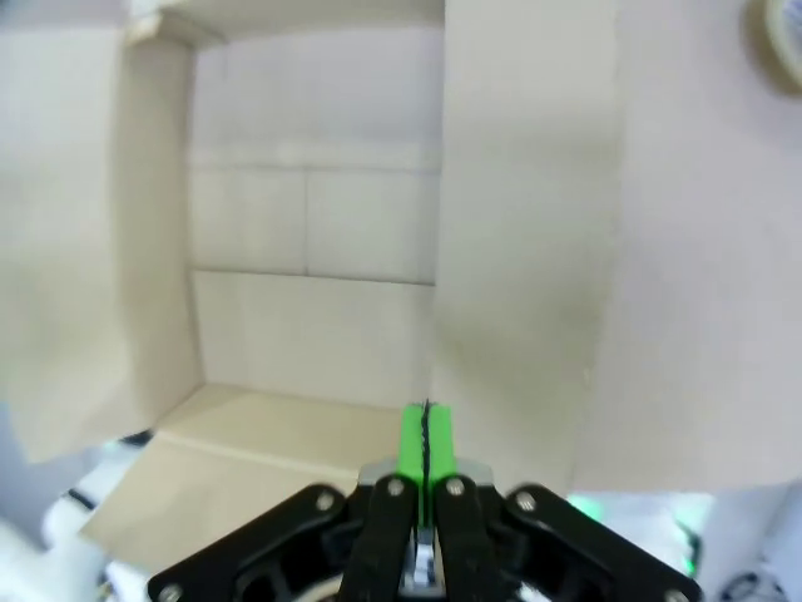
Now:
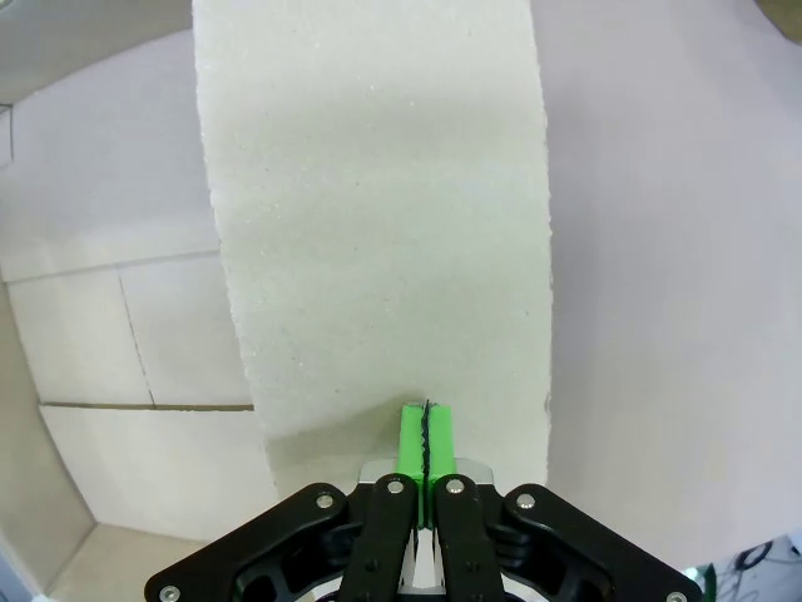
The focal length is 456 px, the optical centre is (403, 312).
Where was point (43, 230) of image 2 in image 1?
[241, 134]
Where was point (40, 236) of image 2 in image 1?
[237, 138]
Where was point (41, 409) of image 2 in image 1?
[192, 273]
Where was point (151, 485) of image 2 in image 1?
[277, 344]
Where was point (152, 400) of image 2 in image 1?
[305, 271]
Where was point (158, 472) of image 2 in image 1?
[289, 331]
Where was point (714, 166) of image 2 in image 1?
[712, 169]
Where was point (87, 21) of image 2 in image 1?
out of view
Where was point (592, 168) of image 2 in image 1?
[631, 158]
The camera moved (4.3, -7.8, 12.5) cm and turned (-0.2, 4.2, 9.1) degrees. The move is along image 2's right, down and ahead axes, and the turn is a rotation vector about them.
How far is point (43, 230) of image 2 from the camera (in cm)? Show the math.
Match in image 1: (241, 134)
Lens distortion: too large to triangulate
Depth ≈ 22.9 cm
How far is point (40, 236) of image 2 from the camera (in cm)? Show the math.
Match in image 1: (237, 138)
Lens distortion: too large to triangulate
Depth ≈ 23.0 cm
